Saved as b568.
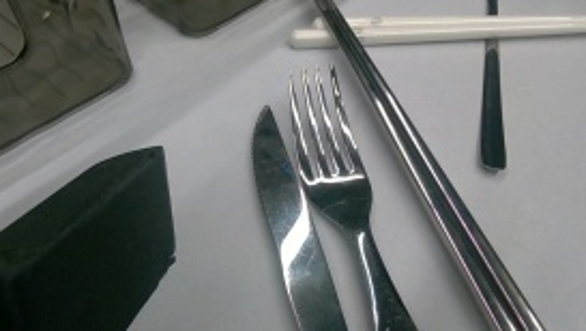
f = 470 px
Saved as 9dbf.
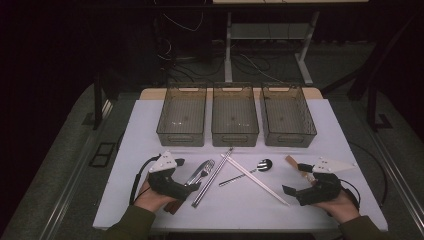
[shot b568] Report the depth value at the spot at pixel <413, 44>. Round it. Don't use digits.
Nine inches
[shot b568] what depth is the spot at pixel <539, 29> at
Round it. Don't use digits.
Nine inches
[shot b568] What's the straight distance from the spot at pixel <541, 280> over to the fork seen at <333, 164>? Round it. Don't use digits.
Three inches
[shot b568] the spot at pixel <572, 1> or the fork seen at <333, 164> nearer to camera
The fork seen at <333, 164>
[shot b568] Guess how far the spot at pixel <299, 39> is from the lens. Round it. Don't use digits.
Nine inches
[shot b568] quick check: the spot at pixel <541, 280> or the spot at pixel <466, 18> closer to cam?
The spot at pixel <541, 280>
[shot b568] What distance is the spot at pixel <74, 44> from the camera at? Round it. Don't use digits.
Seven inches
